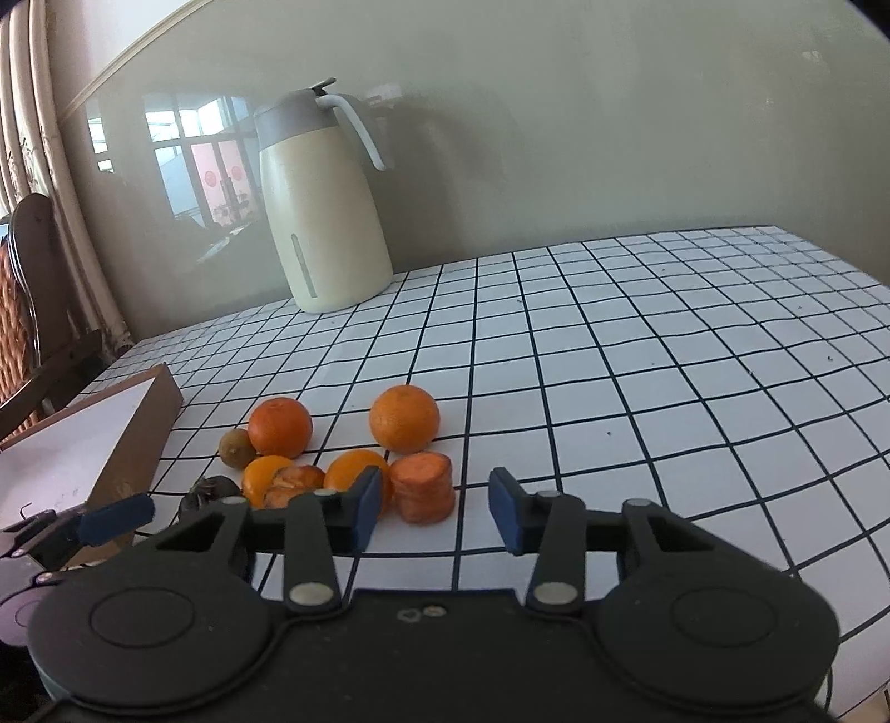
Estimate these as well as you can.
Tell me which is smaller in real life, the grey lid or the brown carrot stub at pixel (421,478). the brown carrot stub
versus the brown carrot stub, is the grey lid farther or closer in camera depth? farther
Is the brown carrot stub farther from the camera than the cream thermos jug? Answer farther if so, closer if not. closer
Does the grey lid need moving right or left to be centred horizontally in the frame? right
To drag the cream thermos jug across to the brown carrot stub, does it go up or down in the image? down
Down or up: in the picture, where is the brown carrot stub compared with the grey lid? down
